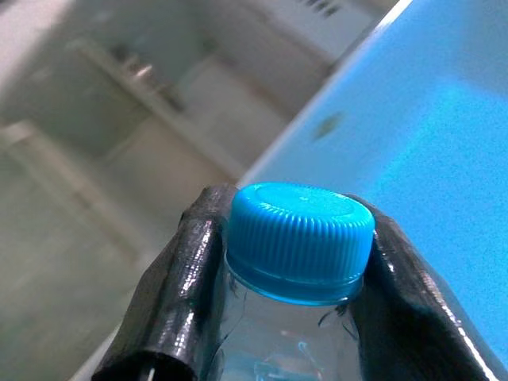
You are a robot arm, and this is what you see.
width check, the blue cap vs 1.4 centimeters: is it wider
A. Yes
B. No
A. Yes
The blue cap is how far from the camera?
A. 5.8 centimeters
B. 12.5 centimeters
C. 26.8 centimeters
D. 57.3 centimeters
A. 5.8 centimeters
